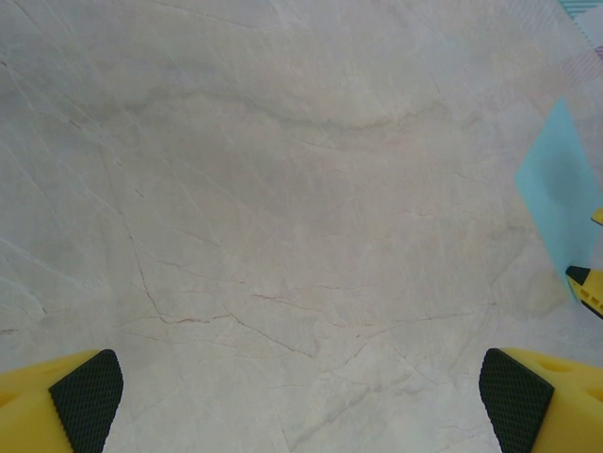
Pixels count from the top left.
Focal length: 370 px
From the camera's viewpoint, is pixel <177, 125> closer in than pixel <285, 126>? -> Yep.
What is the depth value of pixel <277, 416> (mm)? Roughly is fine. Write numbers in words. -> Two hundred four millimetres.
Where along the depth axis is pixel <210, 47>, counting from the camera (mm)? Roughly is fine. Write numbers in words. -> Two hundred millimetres.
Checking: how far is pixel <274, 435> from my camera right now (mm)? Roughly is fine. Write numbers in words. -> Two hundred two millimetres.
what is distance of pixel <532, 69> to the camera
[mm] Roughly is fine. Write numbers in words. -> Four hundred thirty millimetres.
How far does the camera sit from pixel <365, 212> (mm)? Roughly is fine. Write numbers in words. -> Two hundred fifty-five millimetres.
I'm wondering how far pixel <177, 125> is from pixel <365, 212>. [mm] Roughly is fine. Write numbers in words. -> One hundred thirty-four millimetres.
